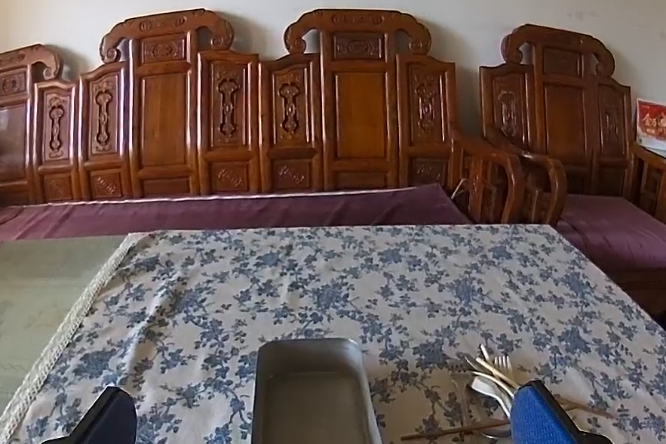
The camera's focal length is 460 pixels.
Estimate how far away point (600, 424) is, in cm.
46.2
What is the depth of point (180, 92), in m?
1.546
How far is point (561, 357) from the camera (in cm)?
58.7
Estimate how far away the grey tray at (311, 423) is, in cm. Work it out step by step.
Real size ≈ 13.5 cm
Opposite edges: (253, 425), (376, 422)
Apparent size = √((376 − 253)² + (425 − 422)²) = 123 px
Distance from the camera = focal length × real size ÷ apparent size = 460 × 13.5 ÷ 123 = 50.5 cm
